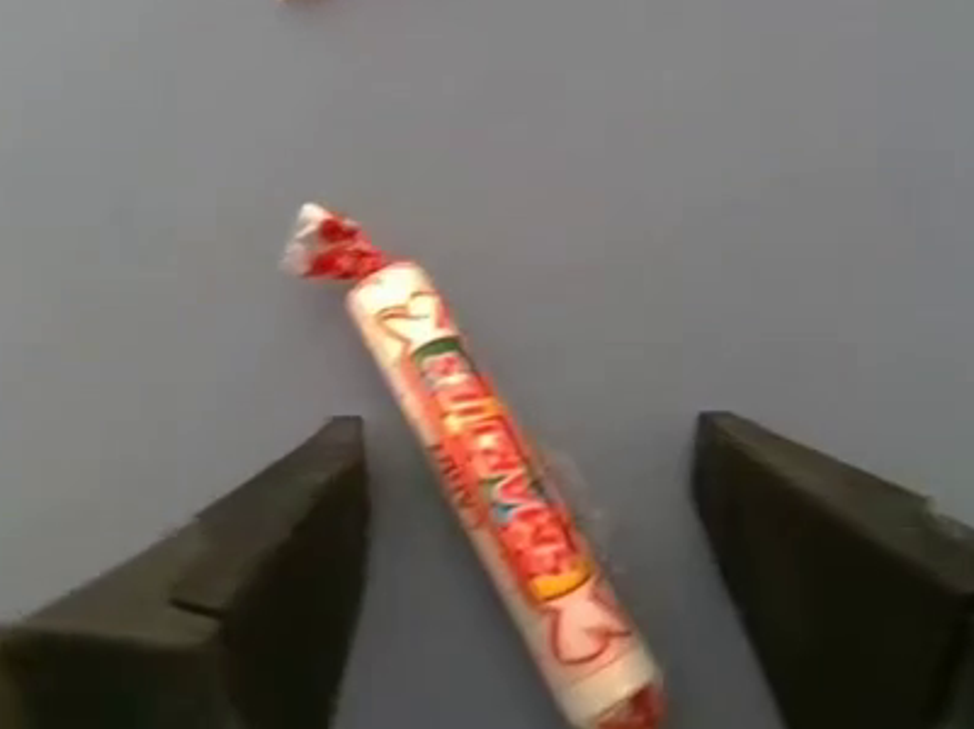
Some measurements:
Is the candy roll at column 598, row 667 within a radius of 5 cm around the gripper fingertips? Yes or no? Yes.
